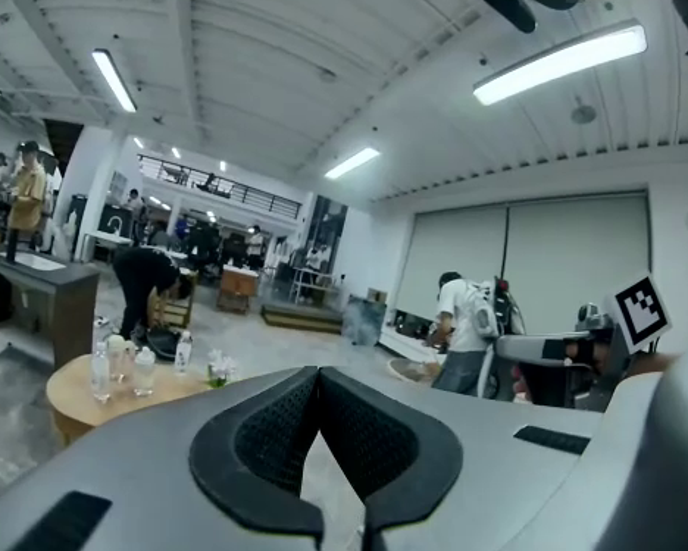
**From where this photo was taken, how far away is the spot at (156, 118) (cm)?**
It's about 187.7 centimeters away.

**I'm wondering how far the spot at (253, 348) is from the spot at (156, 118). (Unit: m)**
Looks like 3.304 meters.

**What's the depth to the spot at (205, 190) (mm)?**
I'd estimate 4466 millimeters.

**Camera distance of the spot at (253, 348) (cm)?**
It's about 246.9 centimeters away.

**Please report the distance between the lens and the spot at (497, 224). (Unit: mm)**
2781 millimeters or so.

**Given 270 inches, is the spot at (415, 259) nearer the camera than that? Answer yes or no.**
Yes

